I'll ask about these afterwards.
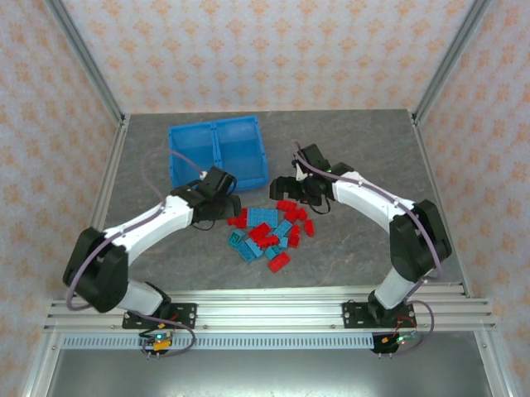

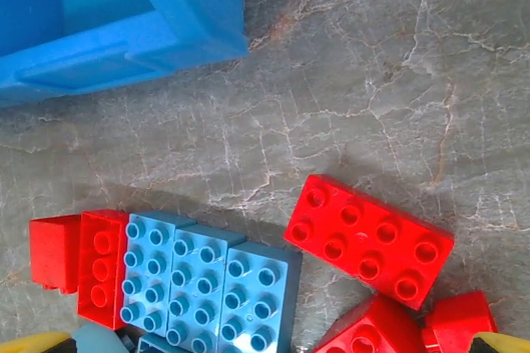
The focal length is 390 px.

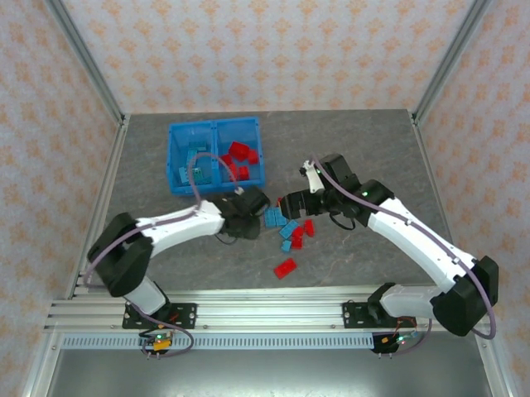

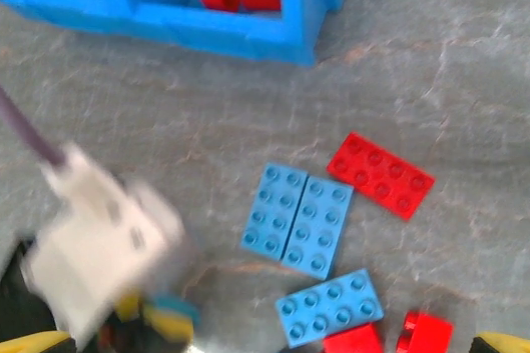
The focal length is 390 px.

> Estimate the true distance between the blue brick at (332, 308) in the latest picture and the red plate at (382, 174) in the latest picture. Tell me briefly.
Around 9.3 cm, point to point.
